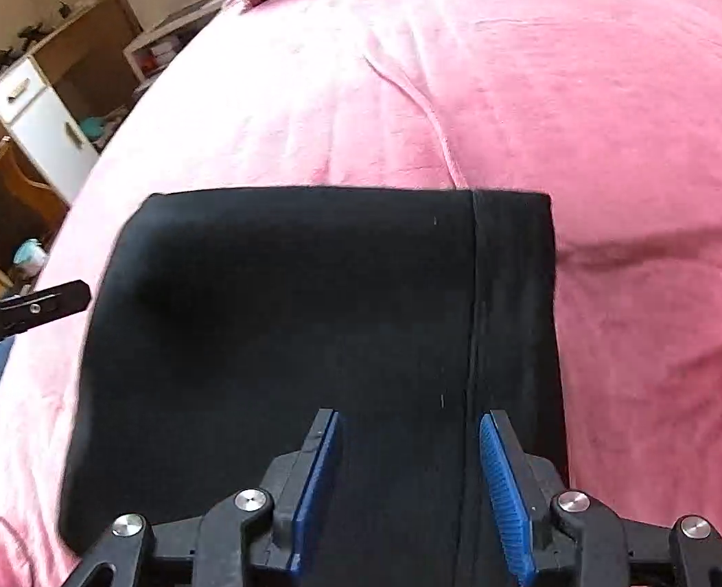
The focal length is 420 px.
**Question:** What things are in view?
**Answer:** Folded black fabric, pink blanket, gripper fingers, white cabinet, background clutter

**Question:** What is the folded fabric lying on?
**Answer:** The folded black fabric is lying on a pink blanket.

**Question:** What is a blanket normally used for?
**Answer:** A blanket is normally used to keep someone warm in bed.

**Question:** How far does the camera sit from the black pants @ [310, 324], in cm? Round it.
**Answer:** Seen from the camera, the black pants @ [310, 324] lies at a depth of 20 cm.

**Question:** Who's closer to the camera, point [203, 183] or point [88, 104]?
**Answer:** Of point [203, 183] and point [88, 104], the one in front from the camera's view is point [203, 183].

